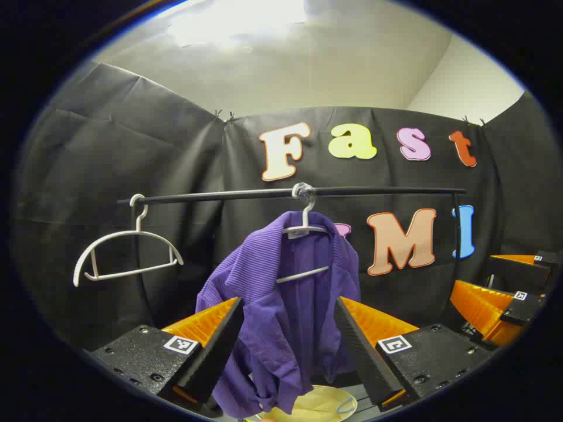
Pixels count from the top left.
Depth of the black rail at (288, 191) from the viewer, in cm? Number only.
33.3

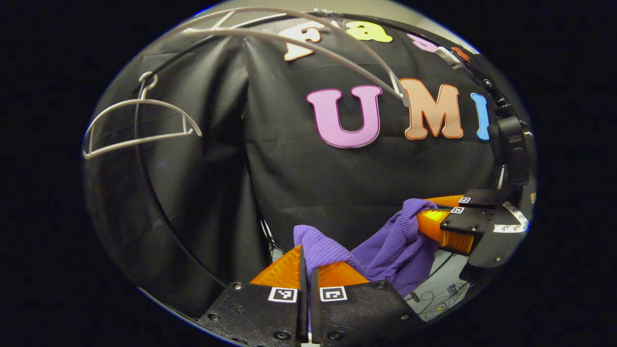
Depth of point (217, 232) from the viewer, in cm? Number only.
48.0

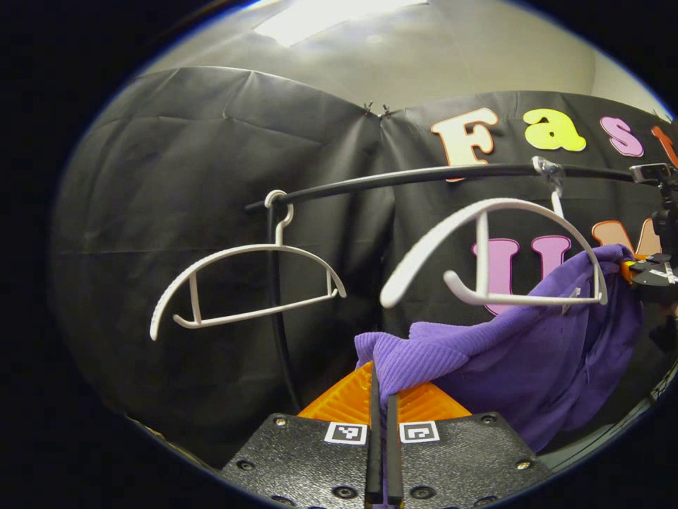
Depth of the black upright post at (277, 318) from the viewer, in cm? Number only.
29.2

